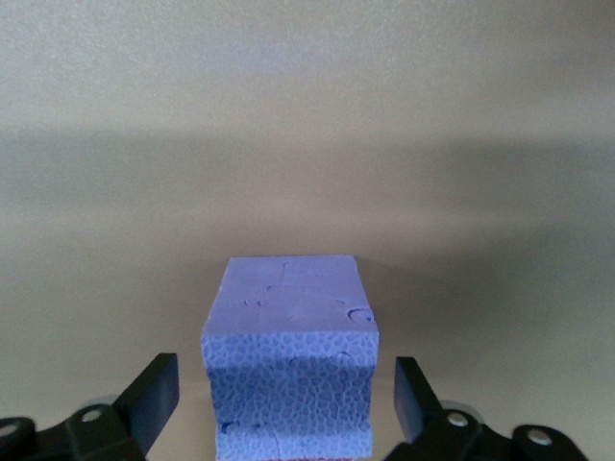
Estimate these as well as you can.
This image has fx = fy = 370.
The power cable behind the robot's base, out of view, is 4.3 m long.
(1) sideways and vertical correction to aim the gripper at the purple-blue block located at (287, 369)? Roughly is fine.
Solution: Right: 0 cm, up: 2 cm
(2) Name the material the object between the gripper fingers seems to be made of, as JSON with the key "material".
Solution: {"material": "foam"}
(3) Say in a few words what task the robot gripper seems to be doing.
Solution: Grasping a block
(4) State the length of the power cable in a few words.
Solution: 4.3 m
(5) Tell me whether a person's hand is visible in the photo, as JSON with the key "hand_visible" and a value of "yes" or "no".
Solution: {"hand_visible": "no"}
